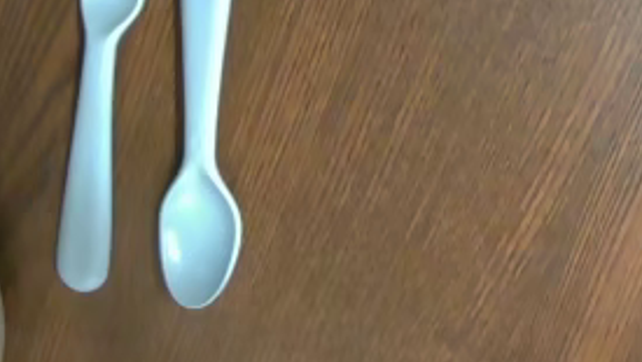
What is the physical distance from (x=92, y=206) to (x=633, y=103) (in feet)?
0.696

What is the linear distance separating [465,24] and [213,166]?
10.9 centimetres

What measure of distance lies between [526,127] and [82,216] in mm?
178

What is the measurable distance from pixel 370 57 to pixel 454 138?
0.145ft

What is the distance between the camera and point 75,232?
0.313 meters

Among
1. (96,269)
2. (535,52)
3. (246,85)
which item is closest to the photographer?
(535,52)

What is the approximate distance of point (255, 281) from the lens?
1.016ft

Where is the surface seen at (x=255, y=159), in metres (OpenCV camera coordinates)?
(-0.025, -0.009, 0.299)

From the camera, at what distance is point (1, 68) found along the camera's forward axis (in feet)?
1.022

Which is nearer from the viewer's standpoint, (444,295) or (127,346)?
(444,295)

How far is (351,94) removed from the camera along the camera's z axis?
0.287 m

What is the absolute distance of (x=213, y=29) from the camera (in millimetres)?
284

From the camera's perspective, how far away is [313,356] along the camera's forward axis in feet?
1.022

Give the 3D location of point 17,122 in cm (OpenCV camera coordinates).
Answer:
(-12.3, -2.4, 31.5)

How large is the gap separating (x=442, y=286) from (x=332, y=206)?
0.173 feet

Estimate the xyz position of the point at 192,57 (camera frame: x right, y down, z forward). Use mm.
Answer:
(-48, -47, 288)

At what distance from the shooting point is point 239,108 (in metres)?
0.296

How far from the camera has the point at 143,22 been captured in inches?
11.62

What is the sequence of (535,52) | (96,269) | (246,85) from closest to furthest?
(535,52) < (246,85) < (96,269)

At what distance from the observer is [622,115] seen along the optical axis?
0.270m

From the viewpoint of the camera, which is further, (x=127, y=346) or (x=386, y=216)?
(x=127, y=346)

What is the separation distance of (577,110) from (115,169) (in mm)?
182

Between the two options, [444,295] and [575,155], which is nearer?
[575,155]
